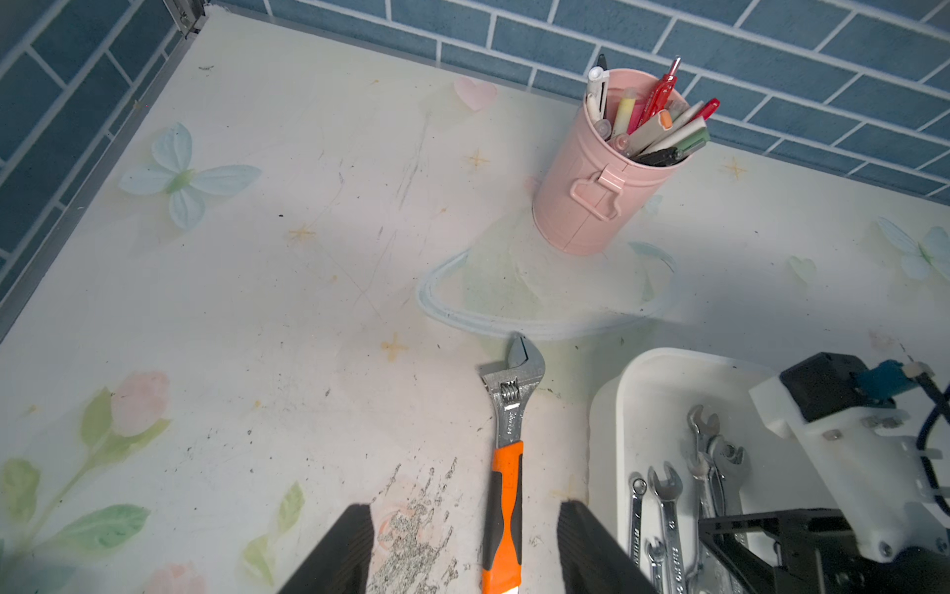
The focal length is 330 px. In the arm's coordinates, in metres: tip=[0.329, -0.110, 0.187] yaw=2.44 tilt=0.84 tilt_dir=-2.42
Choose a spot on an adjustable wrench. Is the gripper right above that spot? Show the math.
Adjustable wrench: pixel (509, 384)
Where the gripper would land: (428, 468)
Gap right in the image ≈ 0.065 m
Gap up in the image ≈ 0.060 m
Image right, in the arm's axes = (cos(yaw), sin(yaw)) = (cos(2.44), sin(2.44)) = (-0.764, 0.645)
Image up, in the arm's axes = (-sin(yaw), cos(yaw)) = (-0.645, -0.764)
Move = gap right × image right + gap up × image up = 0.065 × (-0.764, 0.645) + 0.060 × (-0.645, -0.764) = (-0.088, -0.004) m
New position = tip + move = (0.329, -0.110) + (-0.088, -0.004) = (0.241, -0.114) m
Length of the move = √((-0.088)² + (-0.004)²) = 0.088 m
Lined up (within 0.02 m)? 0.088 ≥ 0.02, so no
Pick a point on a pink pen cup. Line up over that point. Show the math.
Pink pen cup: pixel (595, 188)
Where the gripper would land: (428, 468)
Gap right in the image ≈ 0.121 m
Gap up in the image ≈ 0.196 m
Image right, in the arm's axes = (cos(yaw), sin(yaw)) = (cos(2.44), sin(2.44)) = (-0.764, 0.645)
Image up, in the arm's axes = (-sin(yaw), cos(yaw)) = (-0.645, -0.764)
Move = gap right × image right + gap up × image up = 0.121 × (-0.764, 0.645) + 0.196 × (-0.645, -0.764) = (-0.219, -0.072) m
New position = tip + move = (0.329, -0.110) + (-0.219, -0.072) = (0.110, -0.182) m
Length of the move = √((-0.219)² + (-0.072)²) = 0.231 m
Already lined up (within 0.02 m)? 0.231 ≥ 0.02, so no
